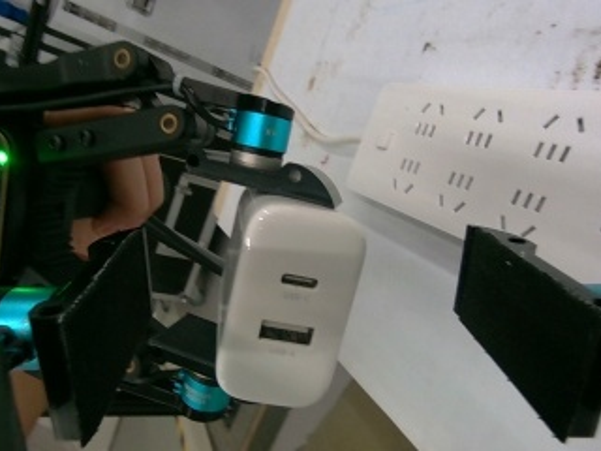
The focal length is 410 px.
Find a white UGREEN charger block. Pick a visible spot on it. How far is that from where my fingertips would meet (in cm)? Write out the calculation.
Where the fingertips would meet: at (292, 248), depth ≈ 11.2 cm
White UGREEN charger block: at (297, 243), depth ≈ 7.2 cm
Ahead = object depth - fingertip depth = 7.2 - 11.2 = -4.0 cm
Right of the fingertips ≈ -0.2 cm
Down from the fingertips ≈ -0.3 cm
Distance = √(ahead² + right² + down²) = √((-4.0)² + (-0.2)² + (-0.3)²) = 4.0 cm
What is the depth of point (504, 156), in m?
0.216
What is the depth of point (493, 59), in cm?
26.8
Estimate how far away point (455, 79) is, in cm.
29.1
